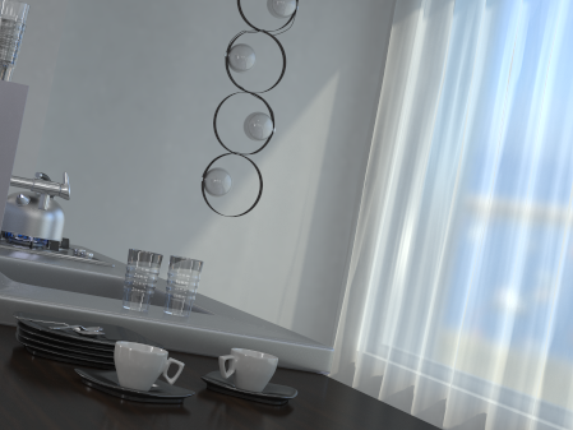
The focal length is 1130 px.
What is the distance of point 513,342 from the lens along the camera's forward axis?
5.32 m

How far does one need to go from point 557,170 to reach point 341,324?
194 cm

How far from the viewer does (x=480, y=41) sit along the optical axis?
6.01m

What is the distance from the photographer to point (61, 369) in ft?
5.62

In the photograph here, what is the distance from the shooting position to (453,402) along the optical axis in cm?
566

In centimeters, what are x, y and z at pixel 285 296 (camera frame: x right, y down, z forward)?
(-1, 50, 699)

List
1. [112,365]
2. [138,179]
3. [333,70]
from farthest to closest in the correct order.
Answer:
1. [333,70]
2. [138,179]
3. [112,365]

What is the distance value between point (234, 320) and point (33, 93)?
3.25 meters

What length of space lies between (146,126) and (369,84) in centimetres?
148

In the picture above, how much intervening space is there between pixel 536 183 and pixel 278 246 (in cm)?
201

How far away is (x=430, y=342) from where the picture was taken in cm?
593

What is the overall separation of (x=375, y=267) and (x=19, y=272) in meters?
3.68

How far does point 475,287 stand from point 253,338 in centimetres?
353

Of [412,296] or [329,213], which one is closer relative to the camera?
[412,296]

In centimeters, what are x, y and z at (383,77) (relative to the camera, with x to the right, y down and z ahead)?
(59, -84, 701)

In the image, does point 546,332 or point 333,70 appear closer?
point 546,332

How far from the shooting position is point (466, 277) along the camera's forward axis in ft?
19.2

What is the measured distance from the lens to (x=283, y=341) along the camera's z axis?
2.31 metres

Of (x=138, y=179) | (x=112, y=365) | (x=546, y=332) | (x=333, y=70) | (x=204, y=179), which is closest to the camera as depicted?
(x=112, y=365)

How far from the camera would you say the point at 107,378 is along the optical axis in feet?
5.42

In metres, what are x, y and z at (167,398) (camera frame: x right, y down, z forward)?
(-0.17, 0.26, 1.61)

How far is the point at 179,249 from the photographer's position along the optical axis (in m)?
6.70

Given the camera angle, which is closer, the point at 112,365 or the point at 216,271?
the point at 112,365
